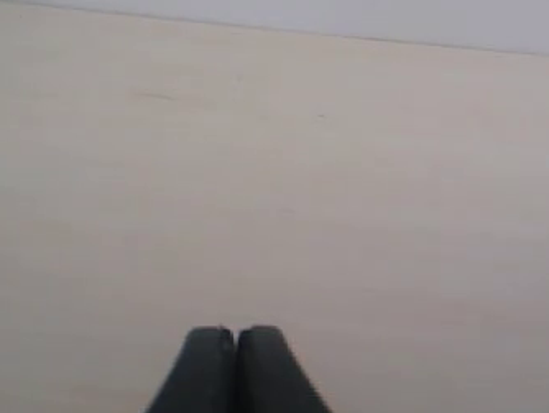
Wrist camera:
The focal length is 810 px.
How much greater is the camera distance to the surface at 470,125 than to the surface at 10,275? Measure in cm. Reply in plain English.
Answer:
The camera's distance to the surface at 470,125 is greater than its distance to the surface at 10,275 by 19.3 centimetres.
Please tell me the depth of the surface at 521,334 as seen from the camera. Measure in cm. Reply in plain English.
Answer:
The surface at 521,334 sits 41.3 centimetres from the camera.
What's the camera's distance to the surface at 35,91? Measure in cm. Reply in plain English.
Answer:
The z-distance from the camera to the surface at 35,91 is 55.2 centimetres.
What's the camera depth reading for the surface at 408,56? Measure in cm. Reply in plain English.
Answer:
The surface at 408,56 has a depth from the camera of 67.8 centimetres.
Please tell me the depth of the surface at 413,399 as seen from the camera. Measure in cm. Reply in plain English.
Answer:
The surface at 413,399 is at a depth of 36.8 centimetres.
